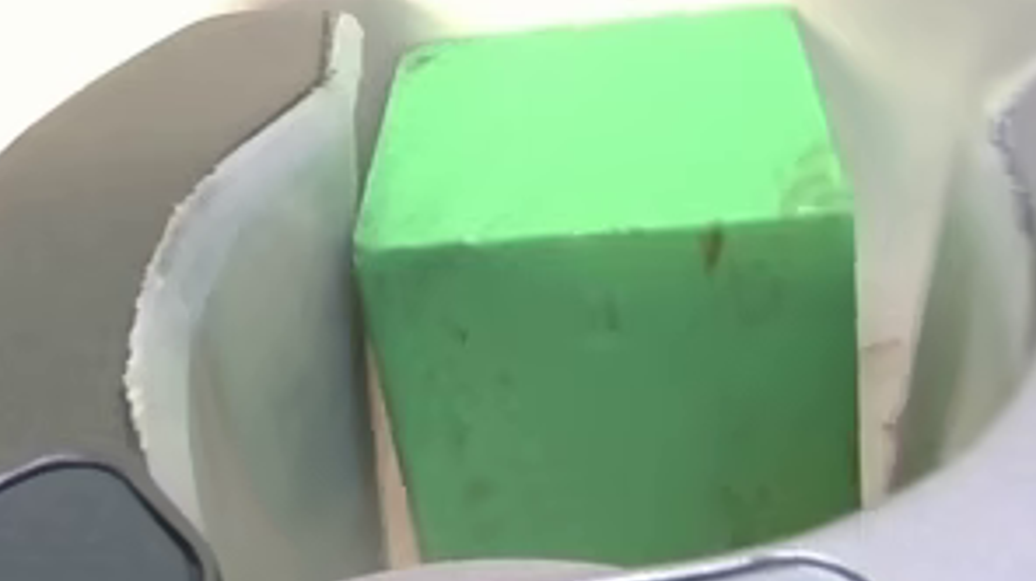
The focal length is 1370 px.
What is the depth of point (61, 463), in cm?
7.4
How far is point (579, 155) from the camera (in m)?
0.11
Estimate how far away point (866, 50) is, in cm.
13.0
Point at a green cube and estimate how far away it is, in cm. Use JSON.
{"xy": [610, 211], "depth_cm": 10.5}
